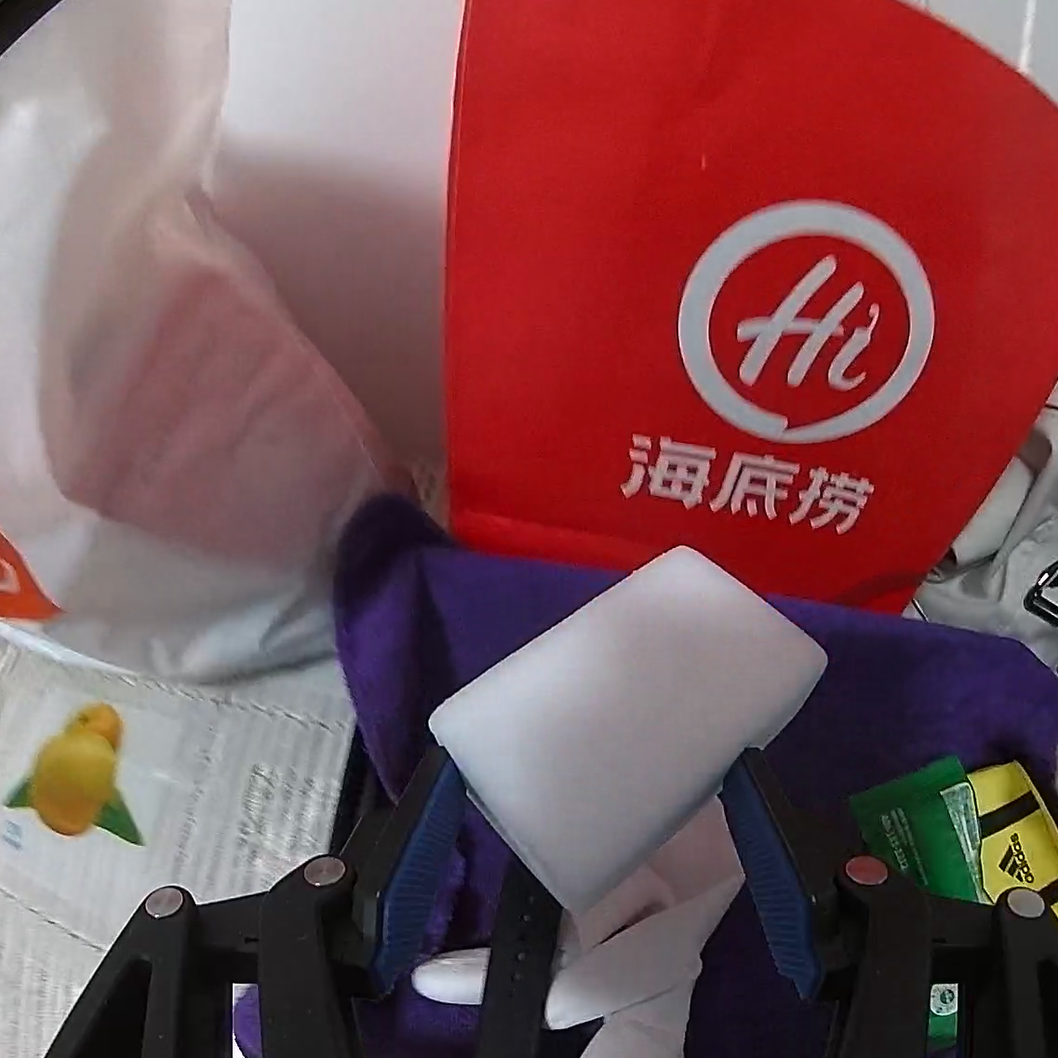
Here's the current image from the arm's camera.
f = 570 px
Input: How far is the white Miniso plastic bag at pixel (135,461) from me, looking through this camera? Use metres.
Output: 0.11 metres.
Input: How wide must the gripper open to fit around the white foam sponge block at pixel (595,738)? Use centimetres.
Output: 5 centimetres.
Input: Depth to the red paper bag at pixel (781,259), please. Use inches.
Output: 5 inches.
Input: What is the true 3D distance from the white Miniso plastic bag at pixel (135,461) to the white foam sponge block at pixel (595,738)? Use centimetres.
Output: 13 centimetres.
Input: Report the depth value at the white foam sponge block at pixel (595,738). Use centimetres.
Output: 11 centimetres.
